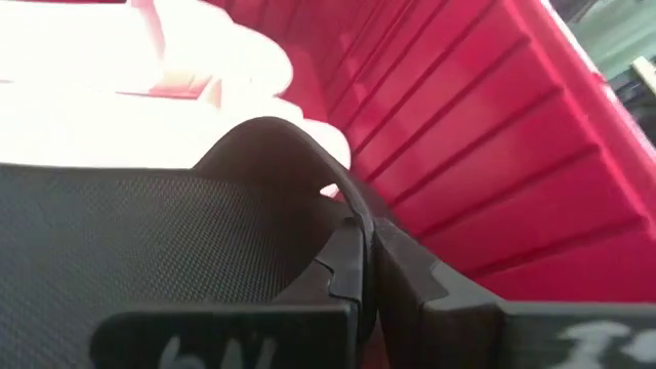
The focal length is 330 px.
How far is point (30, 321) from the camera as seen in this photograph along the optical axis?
0.123 metres

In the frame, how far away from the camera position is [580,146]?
160 millimetres

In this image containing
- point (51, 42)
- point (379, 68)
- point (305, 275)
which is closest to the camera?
point (305, 275)

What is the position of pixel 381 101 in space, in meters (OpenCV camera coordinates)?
(0.046, -0.074, 0.298)

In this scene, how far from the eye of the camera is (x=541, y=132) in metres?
0.176

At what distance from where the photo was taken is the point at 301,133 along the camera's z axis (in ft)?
0.473

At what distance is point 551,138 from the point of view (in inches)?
6.75

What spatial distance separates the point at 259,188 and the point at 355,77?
199 millimetres

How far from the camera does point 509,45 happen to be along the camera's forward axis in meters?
0.192

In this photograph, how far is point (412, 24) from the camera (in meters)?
0.267

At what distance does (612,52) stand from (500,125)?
4143mm

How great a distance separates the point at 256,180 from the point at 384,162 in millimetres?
140

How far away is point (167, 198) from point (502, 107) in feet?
0.627

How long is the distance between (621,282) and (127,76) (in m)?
0.318

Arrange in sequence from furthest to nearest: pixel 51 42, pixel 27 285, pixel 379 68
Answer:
1. pixel 379 68
2. pixel 51 42
3. pixel 27 285

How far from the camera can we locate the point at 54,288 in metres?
0.132

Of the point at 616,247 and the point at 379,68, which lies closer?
the point at 616,247

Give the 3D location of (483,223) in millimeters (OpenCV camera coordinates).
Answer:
(95, 24, 207)

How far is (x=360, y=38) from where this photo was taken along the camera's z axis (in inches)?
12.97

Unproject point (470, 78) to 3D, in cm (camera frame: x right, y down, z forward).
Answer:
(9.2, -6.9, 21.6)

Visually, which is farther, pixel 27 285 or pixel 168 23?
pixel 168 23

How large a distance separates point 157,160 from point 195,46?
3.58 inches

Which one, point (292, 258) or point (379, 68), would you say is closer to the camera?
point (292, 258)
